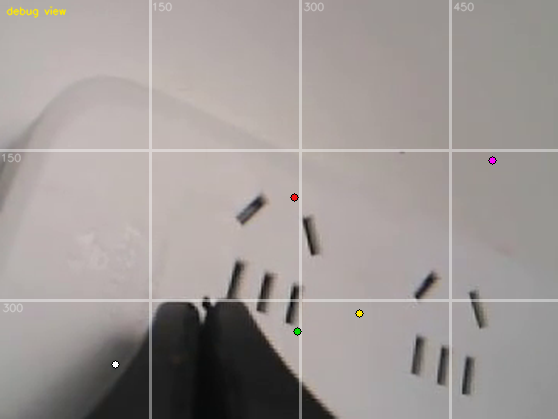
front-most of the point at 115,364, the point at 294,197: point at 115,364
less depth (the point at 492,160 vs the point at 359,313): point at 359,313
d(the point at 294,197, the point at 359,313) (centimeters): 2.7
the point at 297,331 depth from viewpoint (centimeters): 15.0
